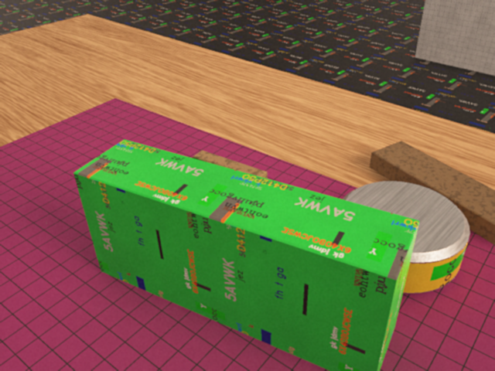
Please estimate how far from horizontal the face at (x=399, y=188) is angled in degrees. 0 degrees.
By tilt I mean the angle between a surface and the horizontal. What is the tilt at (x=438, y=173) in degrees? 0 degrees.
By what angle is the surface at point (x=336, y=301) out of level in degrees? 90 degrees.
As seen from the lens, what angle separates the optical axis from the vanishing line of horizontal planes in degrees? 34 degrees.
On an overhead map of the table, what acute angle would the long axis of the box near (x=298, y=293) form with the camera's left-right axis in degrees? 29 degrees.
